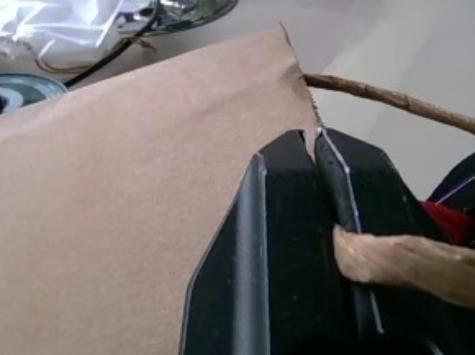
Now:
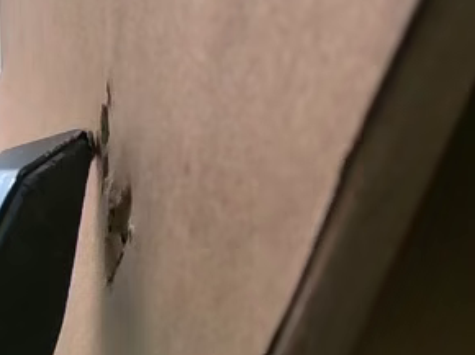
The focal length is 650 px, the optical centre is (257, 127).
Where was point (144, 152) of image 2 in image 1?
out of view
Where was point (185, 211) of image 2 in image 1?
out of view
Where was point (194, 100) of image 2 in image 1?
out of view
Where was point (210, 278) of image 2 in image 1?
out of view
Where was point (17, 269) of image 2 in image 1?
out of view
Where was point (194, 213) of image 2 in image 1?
out of view
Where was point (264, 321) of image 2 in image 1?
out of view
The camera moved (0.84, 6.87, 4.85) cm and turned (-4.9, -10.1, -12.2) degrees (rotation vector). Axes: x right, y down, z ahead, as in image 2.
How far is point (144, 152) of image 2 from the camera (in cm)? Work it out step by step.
In image 1: out of view, so can't triangulate
Estimated depth ≈ 7.8 cm
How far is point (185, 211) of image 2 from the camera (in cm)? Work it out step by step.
In image 1: out of view, so can't triangulate
Estimated depth ≈ 6.7 cm
